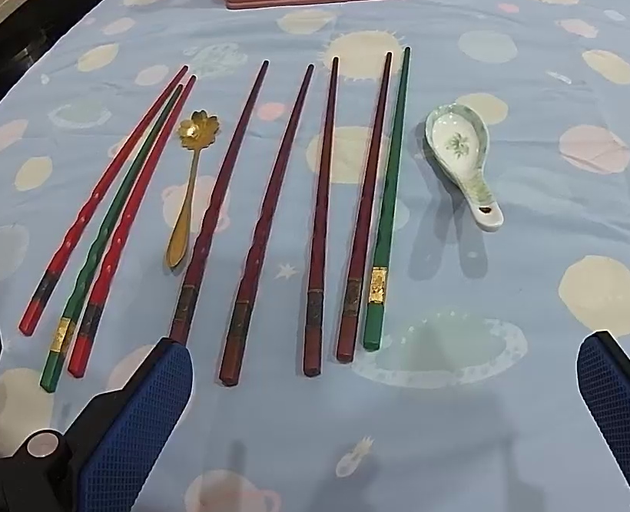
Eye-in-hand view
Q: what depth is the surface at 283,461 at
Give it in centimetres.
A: 17.9 cm, roughly.
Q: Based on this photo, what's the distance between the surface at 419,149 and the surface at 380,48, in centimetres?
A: Roughly 11.8 cm in a straight line.
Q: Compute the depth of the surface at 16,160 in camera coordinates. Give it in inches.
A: 12.6 in or so.
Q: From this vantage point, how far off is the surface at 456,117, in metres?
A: That's 0.276 m.
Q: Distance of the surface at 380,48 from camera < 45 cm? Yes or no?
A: yes
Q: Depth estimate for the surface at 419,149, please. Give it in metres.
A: It's 0.272 m away.
